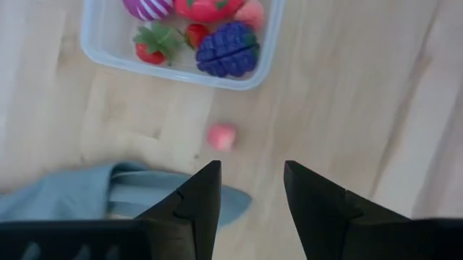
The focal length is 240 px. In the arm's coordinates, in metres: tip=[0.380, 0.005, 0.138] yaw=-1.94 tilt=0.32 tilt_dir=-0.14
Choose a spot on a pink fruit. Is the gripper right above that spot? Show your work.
Pink fruit: at (222, 136)
Spot straight below the gripper: (253, 145)
Gap right in the picture ~ -0.031 m
Gap up in the picture ~ 0.011 m
Picture right, in the arm's axes = (cos(yaw), sin(yaw)) = (cos(-1.94), sin(-1.94)) = (-0.361, -0.933)
Picture up, in the arm's axes = (-sin(yaw), cos(yaw)) = (0.933, -0.361)
Move = gap right * picture right + gap up * picture up = -0.031 * (-0.361, -0.933) + 0.011 * (0.933, -0.361) = (0.021, 0.025) m
New position = tip + move = (0.380, 0.005) + (0.021, 0.025) = (0.401, 0.030) m
Distance to move = sqrt(0.021**2 + 0.025**2) = 0.033 m
Lined up (within 0.02 m)? 0.033 >= 0.02, so no
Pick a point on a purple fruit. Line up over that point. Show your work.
Purple fruit: at (226, 49)
Spot straight below the gripper: (253, 145)
Gap right in the picture ~ -0.023 m
Gap up in the picture ~ 0.088 m
Picture right, in the arm's axes = (cos(yaw), sin(yaw)) = (cos(-1.94), sin(-1.94)) = (-0.361, -0.933)
Picture up, in the arm's axes = (-sin(yaw), cos(yaw)) = (0.933, -0.361)
Move = gap right * picture right + gap up * picture up = -0.023 * (-0.361, -0.933) + 0.088 * (0.933, -0.361) = (0.090, -0.010) m
New position = tip + move = (0.380, 0.005) + (0.090, -0.010) = (0.470, -0.005) m
Distance to move = sqrt(0.090**2 + (-0.010)**2) = 0.091 m
Already lined up (within 0.02 m)? 0.091 >= 0.02, so no
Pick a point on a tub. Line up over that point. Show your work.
Tub: at (98, 43)
Spot straight below the gripper: (253, 145)
Gap right in the picture ~ -0.144 m
Gap up in the picture ~ 0.099 m
Picture right, in the arm's axes = (cos(yaw), sin(yaw)) = (cos(-1.94), sin(-1.94)) = (-0.361, -0.933)
Picture up, in the arm's axes = (-sin(yaw), cos(yaw)) = (0.933, -0.361)
Move = gap right * picture right + gap up * picture up = -0.144 * (-0.361, -0.933) + 0.099 * (0.933, -0.361) = (0.144, 0.099) m
New position = tip + move = (0.380, 0.005) + (0.144, 0.099) = (0.524, 0.104) m
Distance to move = sqrt(0.144**2 + 0.099**2) = 0.175 m
Already lined up (within 0.02 m)? 0.175 >= 0.02, so no
